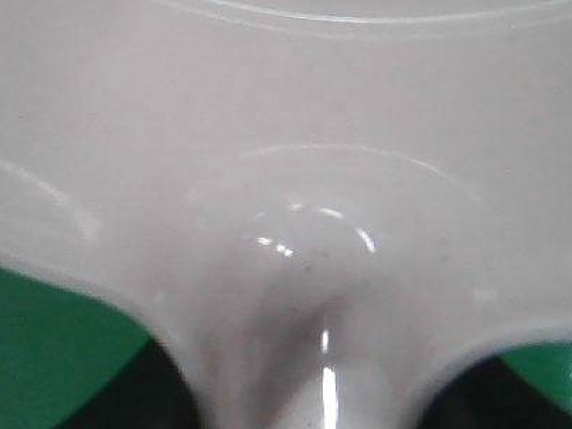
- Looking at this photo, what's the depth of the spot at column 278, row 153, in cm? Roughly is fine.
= 11
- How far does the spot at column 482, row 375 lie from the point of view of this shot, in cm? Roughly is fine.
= 9
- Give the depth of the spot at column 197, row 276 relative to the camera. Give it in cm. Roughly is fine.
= 10
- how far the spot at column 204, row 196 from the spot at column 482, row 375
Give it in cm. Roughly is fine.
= 5
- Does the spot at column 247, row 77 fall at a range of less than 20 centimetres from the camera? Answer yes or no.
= Yes.
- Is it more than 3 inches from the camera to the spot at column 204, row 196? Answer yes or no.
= Yes.
